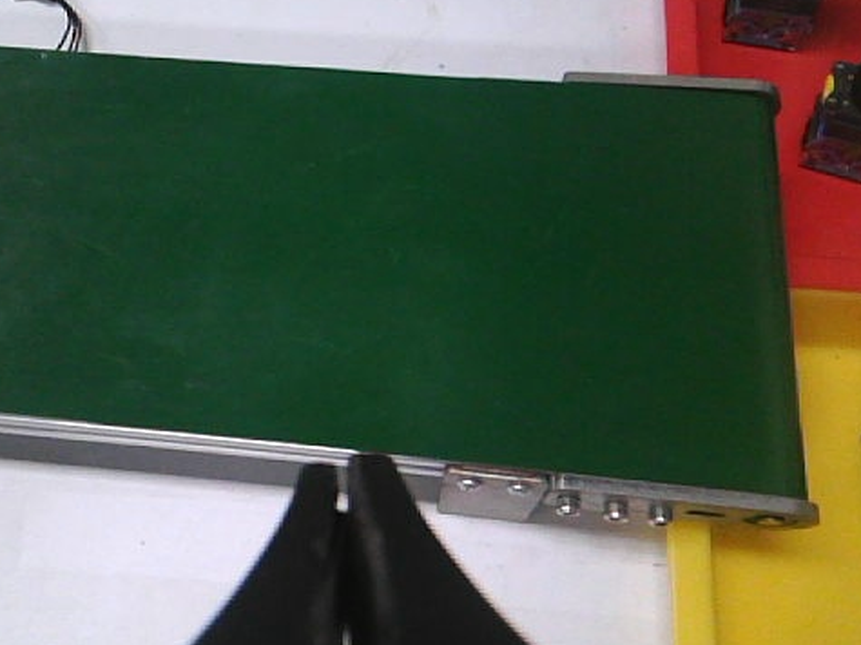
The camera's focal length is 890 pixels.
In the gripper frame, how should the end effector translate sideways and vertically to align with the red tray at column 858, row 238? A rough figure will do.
right 0.21 m, then down 0.04 m
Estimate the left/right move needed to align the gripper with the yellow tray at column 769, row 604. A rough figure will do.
right 0.15 m
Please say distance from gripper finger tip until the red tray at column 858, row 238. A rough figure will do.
around 0.34 m
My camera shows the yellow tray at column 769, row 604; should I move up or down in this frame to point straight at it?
down
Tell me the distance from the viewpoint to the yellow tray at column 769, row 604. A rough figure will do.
around 0.32 m
